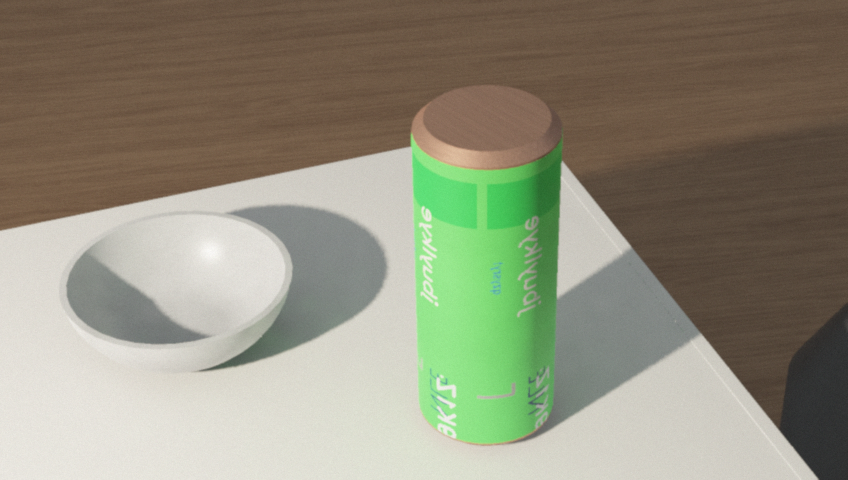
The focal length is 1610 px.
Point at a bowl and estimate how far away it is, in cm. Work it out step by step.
Location: (176, 289)
Opposite edges: (59, 292), (287, 292)
Span in pixels = 287 - 59 = 228 px
Physical span: about 9.3 cm
Distance = focal length * physical span / span in pixels = 1610 * 9.3 / 228 = 65.7 cm
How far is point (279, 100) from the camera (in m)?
1.483
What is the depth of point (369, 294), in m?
0.703
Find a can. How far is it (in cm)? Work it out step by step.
Location: (486, 261)
Opposite edges: (487, 85), (487, 445)
Span in pixels = 445 - 85 = 360 px
Physical span: about 13.9 cm
Distance = focal length * physical span / span in pixels = 1610 * 13.9 / 360 = 62.2 cm
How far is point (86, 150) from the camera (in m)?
1.418
